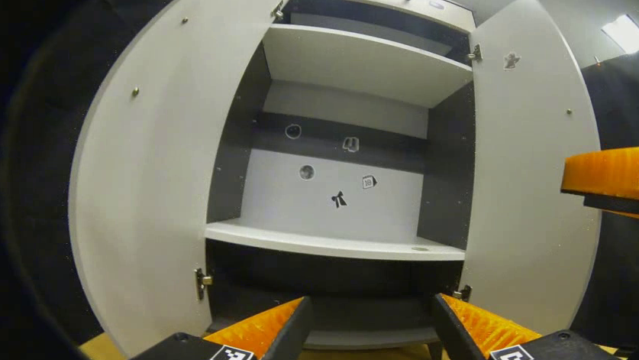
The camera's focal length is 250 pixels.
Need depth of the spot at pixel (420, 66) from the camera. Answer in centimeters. 47.9 cm
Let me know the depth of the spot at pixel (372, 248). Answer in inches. 16.2 in
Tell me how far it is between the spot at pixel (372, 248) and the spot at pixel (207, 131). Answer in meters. 0.343 m
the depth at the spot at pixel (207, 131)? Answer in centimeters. 31.7 cm
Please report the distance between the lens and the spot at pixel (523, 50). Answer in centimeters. 26.4 cm
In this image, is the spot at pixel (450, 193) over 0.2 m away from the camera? yep
